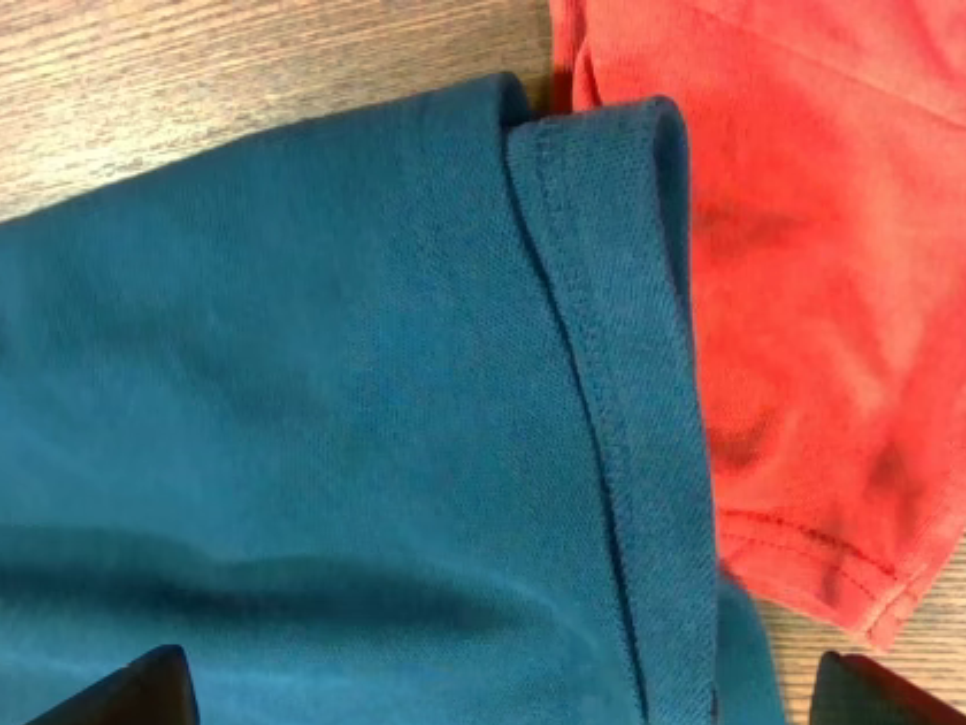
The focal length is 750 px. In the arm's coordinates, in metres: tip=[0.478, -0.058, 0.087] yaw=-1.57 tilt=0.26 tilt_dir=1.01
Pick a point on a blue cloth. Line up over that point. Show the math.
Blue cloth: at (254, 413)
Where the gripper would land: (588, 497)
Gap right in the picture ≈ -0.088 m
Gap up in the picture ≈ 0.006 m
Picture right, in the arm's axes = (cos(yaw), sin(yaw)) = (cos(-1.57), sin(-1.57)) = (0.001, -1.000)
Picture up, in the arm's axes = (-sin(yaw), cos(yaw)) = (1.000, 0.001)
Move = gap right × picture right + gap up × picture up = -0.088 × (0.001, -1.000) + 0.006 × (1.000, 0.001) = (0.006, 0.088) m
Target = tip + move = (0.478, -0.058) + (0.006, 0.088) = (0.484, 0.030) m
Distance to move = √(0.006² + 0.088²) = 0.088 m
Lined up to begin with (within 0.02 m)? 0.088 ≥ 0.02, so no
